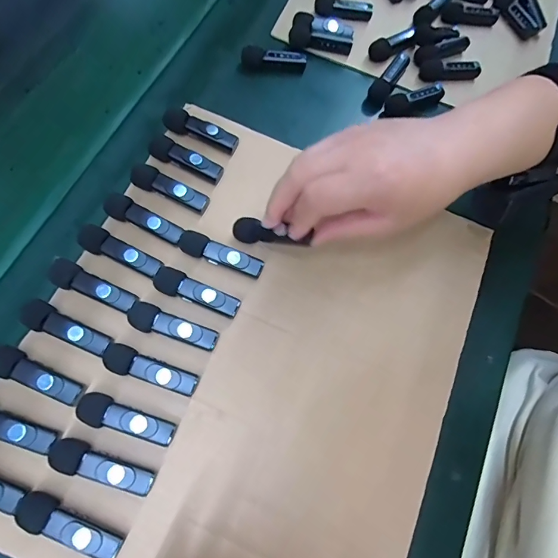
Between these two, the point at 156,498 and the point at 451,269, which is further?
the point at 451,269

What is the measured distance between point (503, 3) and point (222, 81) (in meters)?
0.344

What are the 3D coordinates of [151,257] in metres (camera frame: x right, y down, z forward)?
(-0.095, -0.016, 0.288)

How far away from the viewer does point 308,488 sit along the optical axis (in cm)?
25.8

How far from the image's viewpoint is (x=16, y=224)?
0.339 meters

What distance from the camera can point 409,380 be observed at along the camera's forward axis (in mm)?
278

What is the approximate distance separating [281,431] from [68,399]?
0.470 feet

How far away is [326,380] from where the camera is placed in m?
0.282

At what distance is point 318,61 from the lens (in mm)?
409

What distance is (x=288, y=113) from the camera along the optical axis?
0.382 metres

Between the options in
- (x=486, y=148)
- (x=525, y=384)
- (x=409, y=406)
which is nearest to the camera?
(x=486, y=148)

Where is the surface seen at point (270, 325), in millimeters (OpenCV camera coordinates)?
(-7, 35, 292)

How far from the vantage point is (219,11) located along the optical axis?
0.425 metres

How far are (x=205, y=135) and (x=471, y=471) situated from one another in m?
0.340

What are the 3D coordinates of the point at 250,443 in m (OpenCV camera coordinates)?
(-0.020, 0.113, 0.265)

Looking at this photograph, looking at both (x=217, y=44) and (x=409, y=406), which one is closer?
(x=409, y=406)

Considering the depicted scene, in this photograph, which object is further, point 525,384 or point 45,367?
point 525,384

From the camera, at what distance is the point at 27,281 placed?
0.307 metres

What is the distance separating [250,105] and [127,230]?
0.183 metres

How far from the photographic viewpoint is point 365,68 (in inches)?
16.08

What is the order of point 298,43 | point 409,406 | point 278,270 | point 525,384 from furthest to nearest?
1. point 298,43
2. point 525,384
3. point 278,270
4. point 409,406

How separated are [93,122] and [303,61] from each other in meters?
0.216

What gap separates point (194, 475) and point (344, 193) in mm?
207
